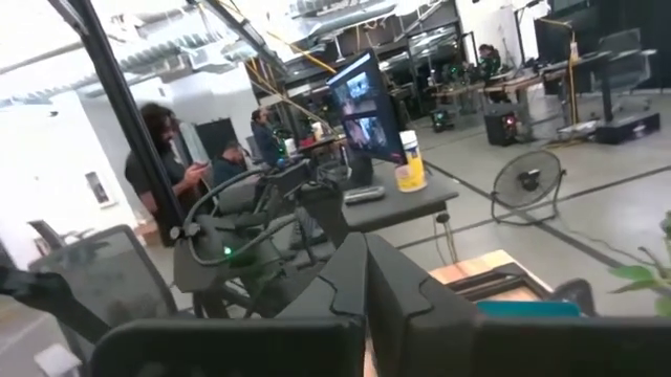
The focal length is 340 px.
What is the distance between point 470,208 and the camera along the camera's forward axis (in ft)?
11.211

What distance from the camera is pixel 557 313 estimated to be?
0.618m

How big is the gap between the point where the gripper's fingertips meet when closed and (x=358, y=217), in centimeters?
109.7

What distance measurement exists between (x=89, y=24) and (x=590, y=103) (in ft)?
19.572

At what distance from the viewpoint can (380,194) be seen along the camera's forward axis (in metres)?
1.311

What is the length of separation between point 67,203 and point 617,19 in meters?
7.868

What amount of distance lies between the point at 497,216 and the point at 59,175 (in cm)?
546.2

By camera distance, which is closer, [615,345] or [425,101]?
[615,345]

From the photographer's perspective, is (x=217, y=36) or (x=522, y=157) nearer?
(x=522, y=157)

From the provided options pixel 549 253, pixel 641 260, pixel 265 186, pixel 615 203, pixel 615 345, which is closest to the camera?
pixel 615 345

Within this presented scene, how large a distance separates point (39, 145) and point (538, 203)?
594.6cm

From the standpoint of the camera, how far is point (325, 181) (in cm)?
64.3

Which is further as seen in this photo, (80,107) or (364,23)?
(364,23)

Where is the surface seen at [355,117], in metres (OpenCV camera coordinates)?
(0.093, -0.289, 1.360)

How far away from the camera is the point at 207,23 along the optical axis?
4703mm

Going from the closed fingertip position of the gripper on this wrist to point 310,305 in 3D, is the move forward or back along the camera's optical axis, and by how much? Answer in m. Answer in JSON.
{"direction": "back", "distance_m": 0.047}

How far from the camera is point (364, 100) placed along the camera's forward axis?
3.937 ft

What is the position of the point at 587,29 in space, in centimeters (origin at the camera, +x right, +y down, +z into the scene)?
(342.2, -215.2, 450.0)

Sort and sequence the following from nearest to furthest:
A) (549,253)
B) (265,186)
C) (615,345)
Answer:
(615,345) < (265,186) < (549,253)

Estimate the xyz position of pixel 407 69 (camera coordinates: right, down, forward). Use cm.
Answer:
(133.5, -216.0, 606.0)

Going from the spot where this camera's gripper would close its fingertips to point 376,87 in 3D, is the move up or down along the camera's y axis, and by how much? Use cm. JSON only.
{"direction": "up", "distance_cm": 34.1}

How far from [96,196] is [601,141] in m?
6.707

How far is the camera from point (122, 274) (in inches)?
71.15

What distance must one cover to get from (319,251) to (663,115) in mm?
5089

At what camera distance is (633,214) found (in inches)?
97.02

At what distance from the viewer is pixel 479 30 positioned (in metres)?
5.612

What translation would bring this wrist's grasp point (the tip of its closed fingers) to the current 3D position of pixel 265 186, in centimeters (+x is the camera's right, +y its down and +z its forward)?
(-9.6, -2.2, 32.2)
